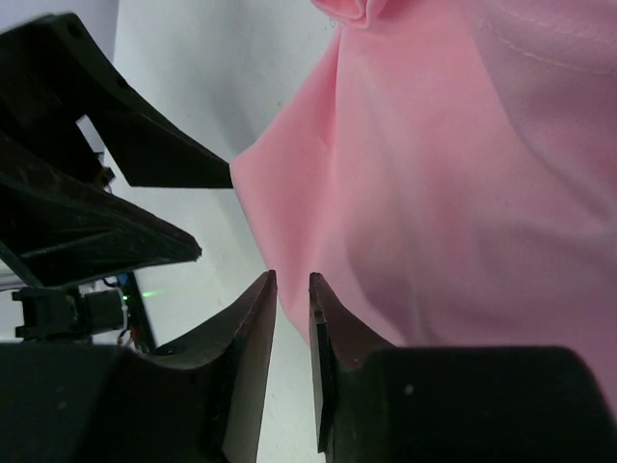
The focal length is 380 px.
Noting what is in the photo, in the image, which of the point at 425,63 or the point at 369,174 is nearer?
the point at 425,63

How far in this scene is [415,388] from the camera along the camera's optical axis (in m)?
0.032

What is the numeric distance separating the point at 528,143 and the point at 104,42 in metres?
0.661

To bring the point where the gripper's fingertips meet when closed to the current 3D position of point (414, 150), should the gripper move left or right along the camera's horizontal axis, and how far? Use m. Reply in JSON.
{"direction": "right", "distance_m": 0.045}

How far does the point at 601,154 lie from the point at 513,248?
0.111 ft

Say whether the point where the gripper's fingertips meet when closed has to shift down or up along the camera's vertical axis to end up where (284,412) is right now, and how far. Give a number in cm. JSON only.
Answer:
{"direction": "down", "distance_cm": 10.4}

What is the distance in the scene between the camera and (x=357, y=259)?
0.171m

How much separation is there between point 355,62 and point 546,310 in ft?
0.388

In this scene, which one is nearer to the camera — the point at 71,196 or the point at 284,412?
the point at 71,196

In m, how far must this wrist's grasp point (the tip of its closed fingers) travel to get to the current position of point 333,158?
0.065

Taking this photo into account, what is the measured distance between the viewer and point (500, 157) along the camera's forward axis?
11.9 centimetres

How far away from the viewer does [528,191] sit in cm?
11.3

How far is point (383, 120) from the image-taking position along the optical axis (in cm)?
14.9

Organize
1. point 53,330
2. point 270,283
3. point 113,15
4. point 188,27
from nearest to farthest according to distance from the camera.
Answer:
1. point 270,283
2. point 188,27
3. point 53,330
4. point 113,15

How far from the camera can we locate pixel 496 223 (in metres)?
0.120

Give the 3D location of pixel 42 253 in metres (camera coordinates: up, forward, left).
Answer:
(-0.008, 0.181, 0.129)

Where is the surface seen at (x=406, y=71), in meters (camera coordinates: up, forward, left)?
(0.062, 0.141, -0.037)

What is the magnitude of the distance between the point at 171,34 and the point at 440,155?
34.3 centimetres

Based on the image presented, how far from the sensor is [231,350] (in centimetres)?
7.4

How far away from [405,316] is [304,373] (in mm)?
109

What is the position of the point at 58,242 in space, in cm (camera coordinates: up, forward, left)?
(-0.2, 17.7, 11.9)

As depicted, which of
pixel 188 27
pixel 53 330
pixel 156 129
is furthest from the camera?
pixel 53 330

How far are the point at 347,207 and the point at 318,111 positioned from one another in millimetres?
48

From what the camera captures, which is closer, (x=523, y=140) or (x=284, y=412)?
(x=523, y=140)

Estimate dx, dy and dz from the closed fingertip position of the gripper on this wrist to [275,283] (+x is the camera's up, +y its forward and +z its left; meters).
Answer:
(-0.001, -0.003, 0.007)

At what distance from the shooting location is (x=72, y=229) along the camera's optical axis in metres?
0.176

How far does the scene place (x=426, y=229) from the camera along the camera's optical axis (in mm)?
137
